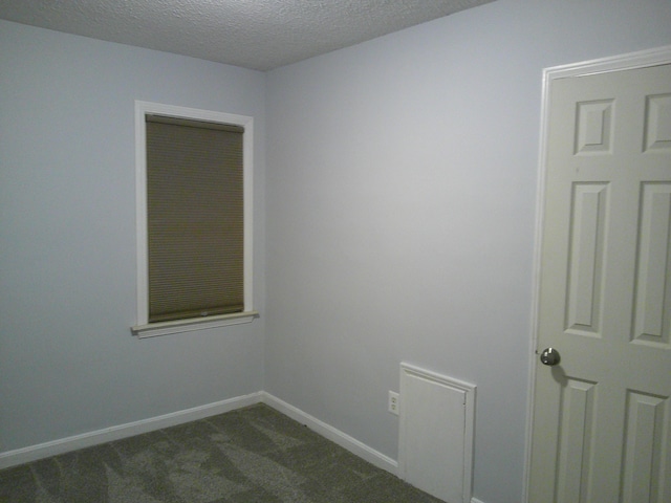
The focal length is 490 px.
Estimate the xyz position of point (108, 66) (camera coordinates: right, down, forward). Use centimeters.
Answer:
(-137, -112, 294)

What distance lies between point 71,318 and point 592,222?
283 cm

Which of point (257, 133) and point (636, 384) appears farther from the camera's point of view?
point (257, 133)

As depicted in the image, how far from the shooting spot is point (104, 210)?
9.78 feet

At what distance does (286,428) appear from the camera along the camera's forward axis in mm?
3334

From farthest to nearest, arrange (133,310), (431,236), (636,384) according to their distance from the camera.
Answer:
1. (133,310)
2. (431,236)
3. (636,384)

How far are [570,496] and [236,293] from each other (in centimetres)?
244

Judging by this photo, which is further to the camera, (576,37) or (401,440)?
(401,440)

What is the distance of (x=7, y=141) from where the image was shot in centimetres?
266

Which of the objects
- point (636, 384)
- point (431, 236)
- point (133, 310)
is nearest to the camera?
point (636, 384)

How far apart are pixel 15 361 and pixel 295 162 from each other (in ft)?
6.81

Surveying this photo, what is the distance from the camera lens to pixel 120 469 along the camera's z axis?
2.75 m

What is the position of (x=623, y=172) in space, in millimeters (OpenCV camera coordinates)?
(1084, -298, 1830)

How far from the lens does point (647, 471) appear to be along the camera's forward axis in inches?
71.9

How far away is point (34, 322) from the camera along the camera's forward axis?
110 inches

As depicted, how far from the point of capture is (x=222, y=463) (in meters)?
2.84

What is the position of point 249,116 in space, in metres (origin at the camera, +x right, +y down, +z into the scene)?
(-0.63, -0.98, 3.55)

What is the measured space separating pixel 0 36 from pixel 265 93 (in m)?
1.64

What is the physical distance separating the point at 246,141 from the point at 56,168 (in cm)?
126

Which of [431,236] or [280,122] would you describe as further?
[280,122]

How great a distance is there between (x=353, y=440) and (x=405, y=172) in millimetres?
1675

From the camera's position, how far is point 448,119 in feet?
7.95

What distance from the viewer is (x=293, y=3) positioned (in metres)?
2.30
